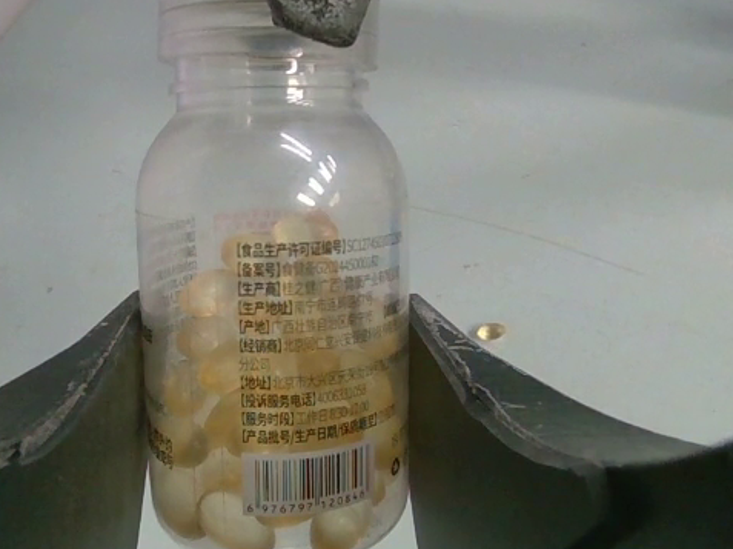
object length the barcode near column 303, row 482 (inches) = 0.9
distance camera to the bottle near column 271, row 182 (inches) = 4.2
